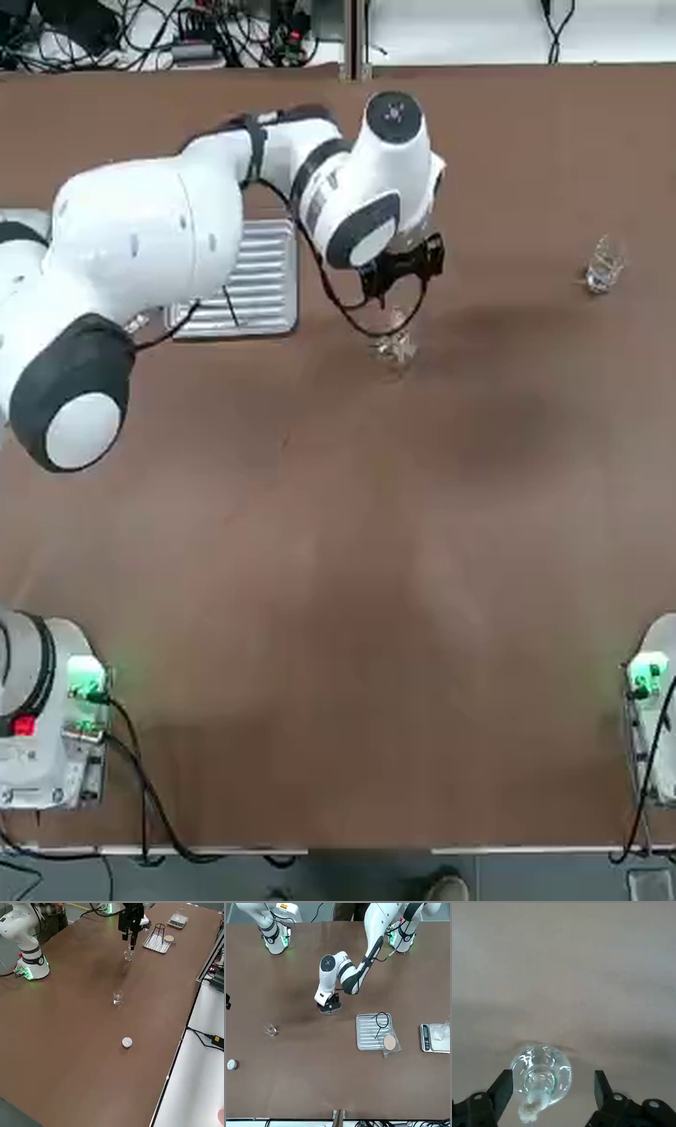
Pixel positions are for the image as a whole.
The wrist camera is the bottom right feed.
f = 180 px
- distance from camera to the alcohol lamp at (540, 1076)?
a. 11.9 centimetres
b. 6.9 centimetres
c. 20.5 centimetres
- c
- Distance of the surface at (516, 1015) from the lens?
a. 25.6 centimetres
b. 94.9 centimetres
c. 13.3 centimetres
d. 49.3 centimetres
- a
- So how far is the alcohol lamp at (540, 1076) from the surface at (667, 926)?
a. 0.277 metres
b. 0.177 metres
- a
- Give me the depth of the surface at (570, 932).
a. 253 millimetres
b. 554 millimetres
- a
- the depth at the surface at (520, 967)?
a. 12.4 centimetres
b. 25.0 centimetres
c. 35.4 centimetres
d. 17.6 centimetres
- b
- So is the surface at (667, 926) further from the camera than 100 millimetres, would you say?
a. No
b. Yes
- b
